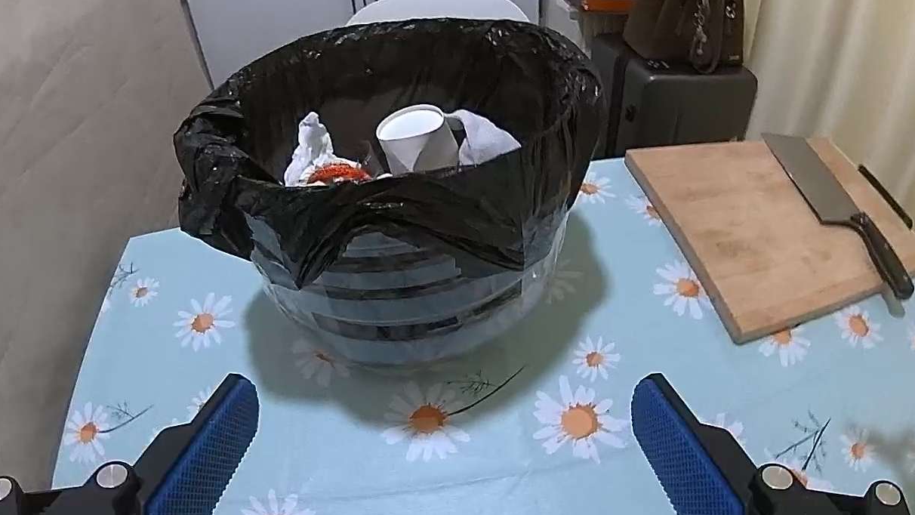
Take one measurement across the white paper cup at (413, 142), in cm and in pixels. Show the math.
Actual span ≈ 5.2 cm
Edges: (385, 153), (450, 129)
Apparent span = √((450 − 385)² + (153 − 129)²) = 69 px
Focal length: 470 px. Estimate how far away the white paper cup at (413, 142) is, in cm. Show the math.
Distance = focal length × actual span ÷ apparent span = 470 × 5.2 ÷ 69 = 35.4 cm
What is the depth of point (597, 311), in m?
0.357
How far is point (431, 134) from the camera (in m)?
0.337
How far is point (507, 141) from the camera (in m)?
0.351
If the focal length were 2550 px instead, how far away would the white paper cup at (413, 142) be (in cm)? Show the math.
Distance = focal length × actual span ÷ apparent span = 2550 × 5.2 ÷ 69 = 192.2 cm
